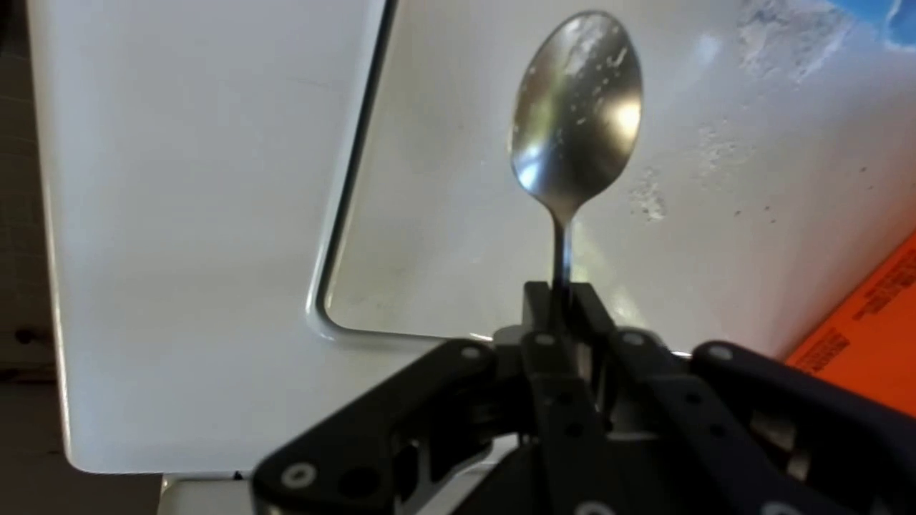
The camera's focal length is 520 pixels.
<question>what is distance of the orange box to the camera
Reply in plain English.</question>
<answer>Close to 271 millimeters.</answer>
